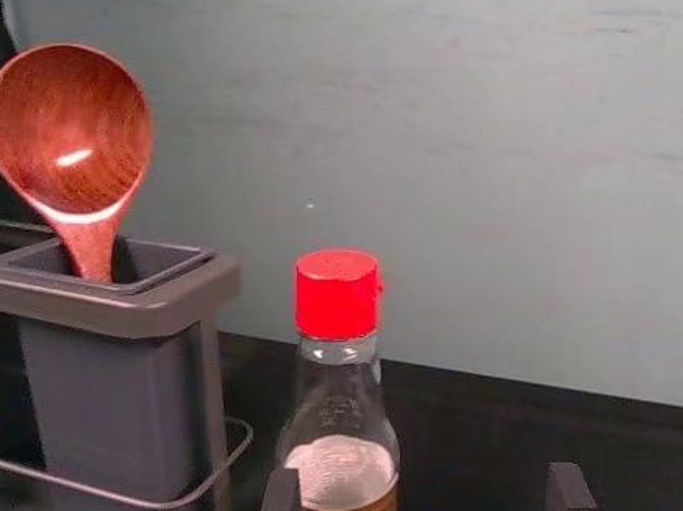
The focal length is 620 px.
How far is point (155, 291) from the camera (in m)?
0.21
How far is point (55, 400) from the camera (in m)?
0.23
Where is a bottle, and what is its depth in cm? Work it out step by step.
Pixel: (339, 438)
Opposite edges: (278, 441), (396, 441)
Size in pixels = 396 - 278 = 118 px
Actual size ≈ 4.4 cm
Distance from the camera = focal length * actual size / size in pixels = 620 * 4.4 / 118 = 23.1 cm
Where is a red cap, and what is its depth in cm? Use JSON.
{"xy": [339, 288], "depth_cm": 19.8}
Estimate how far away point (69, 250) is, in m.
0.25
